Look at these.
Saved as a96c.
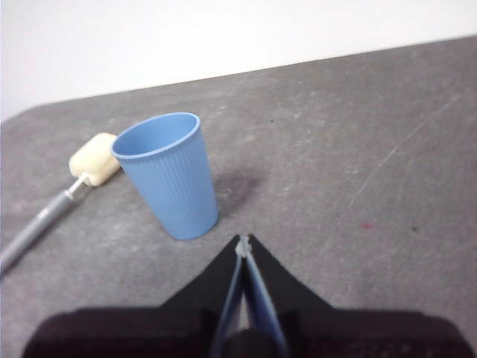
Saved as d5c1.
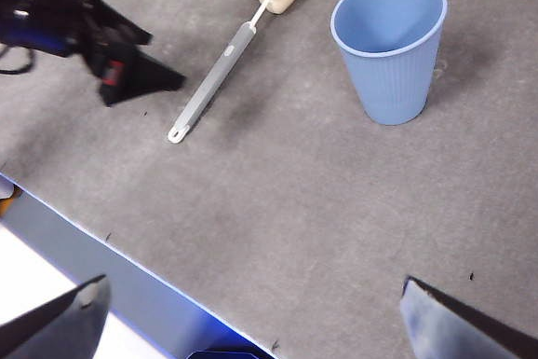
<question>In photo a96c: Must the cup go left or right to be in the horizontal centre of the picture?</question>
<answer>right</answer>
